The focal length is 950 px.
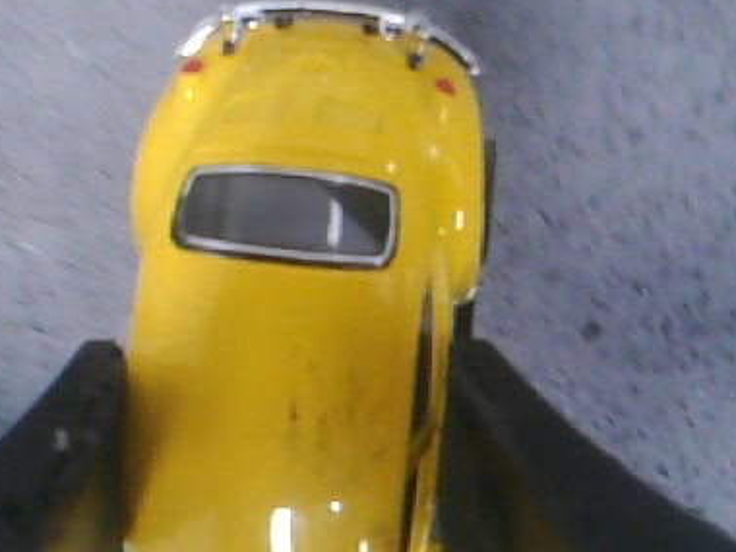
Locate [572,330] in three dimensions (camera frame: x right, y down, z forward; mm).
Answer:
(48, 12, 232)

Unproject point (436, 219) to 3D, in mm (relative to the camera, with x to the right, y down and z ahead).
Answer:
(8, -6, 109)

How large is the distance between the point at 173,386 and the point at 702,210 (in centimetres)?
15.4

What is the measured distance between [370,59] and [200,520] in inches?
2.23

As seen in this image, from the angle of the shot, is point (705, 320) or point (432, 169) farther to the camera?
point (705, 320)

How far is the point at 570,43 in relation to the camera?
0.23 metres

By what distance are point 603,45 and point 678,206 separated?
40mm

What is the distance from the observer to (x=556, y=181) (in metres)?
0.23

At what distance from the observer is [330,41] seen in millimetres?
117

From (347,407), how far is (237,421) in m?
0.01

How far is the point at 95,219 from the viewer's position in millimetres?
269

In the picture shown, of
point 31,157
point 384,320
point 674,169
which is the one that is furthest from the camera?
point 31,157

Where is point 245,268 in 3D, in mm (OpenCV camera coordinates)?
(-13, -1, 101)

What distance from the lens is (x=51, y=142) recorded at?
0.890ft

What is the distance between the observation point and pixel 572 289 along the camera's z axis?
0.23 metres

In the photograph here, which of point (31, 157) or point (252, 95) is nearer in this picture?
point (252, 95)

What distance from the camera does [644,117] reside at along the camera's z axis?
0.22 metres

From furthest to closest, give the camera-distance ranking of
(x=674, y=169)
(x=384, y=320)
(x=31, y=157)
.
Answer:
1. (x=31, y=157)
2. (x=674, y=169)
3. (x=384, y=320)

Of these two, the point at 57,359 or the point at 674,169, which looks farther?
the point at 57,359

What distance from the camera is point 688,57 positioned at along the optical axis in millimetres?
219

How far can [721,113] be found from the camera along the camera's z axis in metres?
0.22

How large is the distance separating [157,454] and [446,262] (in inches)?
1.51

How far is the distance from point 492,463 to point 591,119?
147mm
